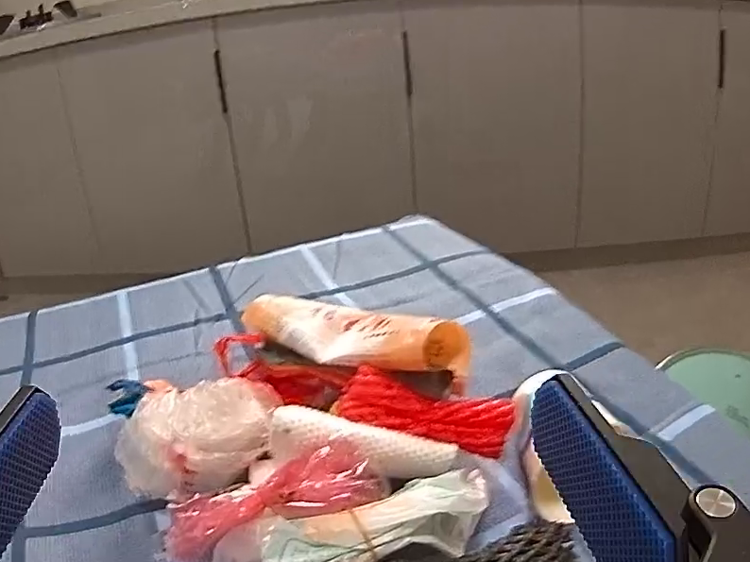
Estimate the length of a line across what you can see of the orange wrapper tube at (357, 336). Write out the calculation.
Real span: about 17.0 cm
Edge pixels: (241, 316), (471, 356)
Span in the image = sqrt((471 - 241)^2 + (356 - 316)^2) = 233 px
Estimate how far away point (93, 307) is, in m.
0.598
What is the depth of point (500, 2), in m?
1.179
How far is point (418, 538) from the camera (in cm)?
26.2
